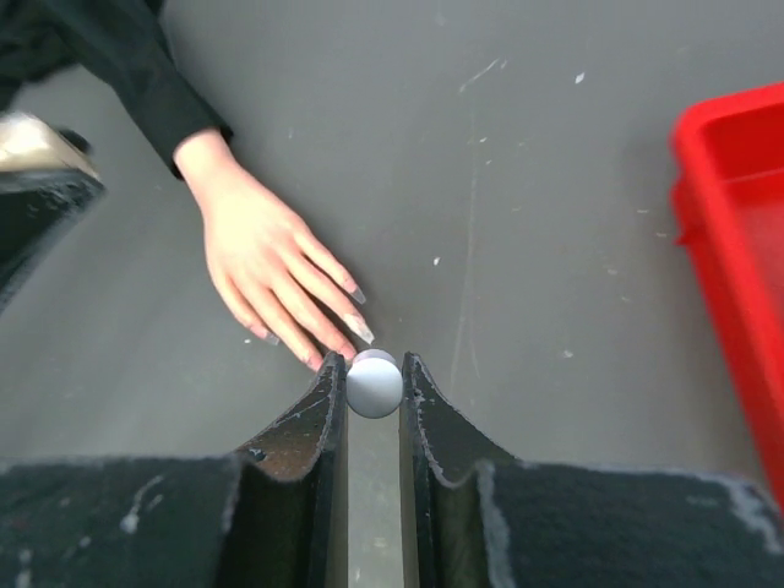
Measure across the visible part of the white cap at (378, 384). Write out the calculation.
Actual size ≈ 1.4 cm
Endpoints: (347, 384), (402, 384)
Apparent size = 402 - 347 = 55 px
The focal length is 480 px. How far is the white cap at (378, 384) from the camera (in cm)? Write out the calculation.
Distance from the camera = focal length * actual size / apparent size = 480 * 1.4 / 55 = 12.2 cm
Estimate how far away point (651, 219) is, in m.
0.336
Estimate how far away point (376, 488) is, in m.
0.326
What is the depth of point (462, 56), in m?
0.412
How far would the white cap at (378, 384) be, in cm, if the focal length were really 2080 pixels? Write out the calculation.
Distance from the camera = focal length * actual size / apparent size = 2080 * 1.4 / 55 = 52.9 cm
